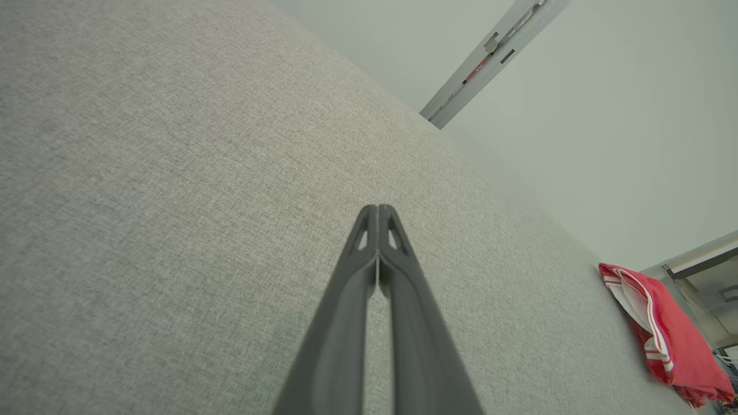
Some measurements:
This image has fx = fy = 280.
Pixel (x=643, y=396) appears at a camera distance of 30.9cm.
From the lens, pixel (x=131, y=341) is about 11.0cm away.
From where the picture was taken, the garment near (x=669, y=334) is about 35.6cm away.
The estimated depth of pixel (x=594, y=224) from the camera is 87.5cm.
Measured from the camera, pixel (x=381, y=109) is 34.0cm away.
